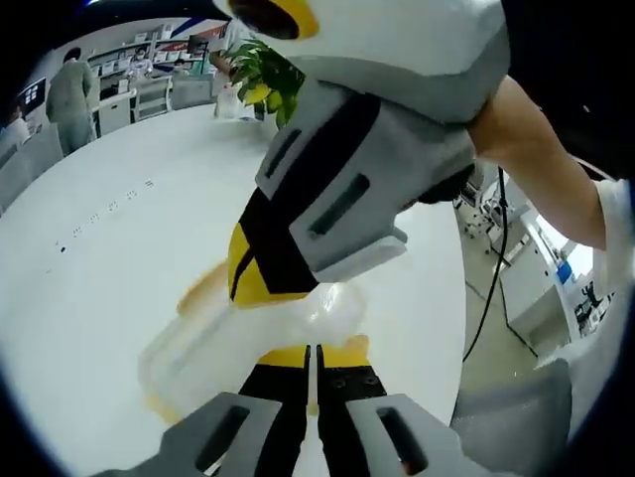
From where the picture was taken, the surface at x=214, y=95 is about 40.5 in away.
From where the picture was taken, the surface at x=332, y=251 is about 2.5 in away.
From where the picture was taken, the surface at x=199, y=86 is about 72.3 in away.
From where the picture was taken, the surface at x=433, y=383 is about 7.4 in away.
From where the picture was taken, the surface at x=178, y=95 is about 66.7 in away.
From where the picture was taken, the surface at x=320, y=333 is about 8.3 in away.
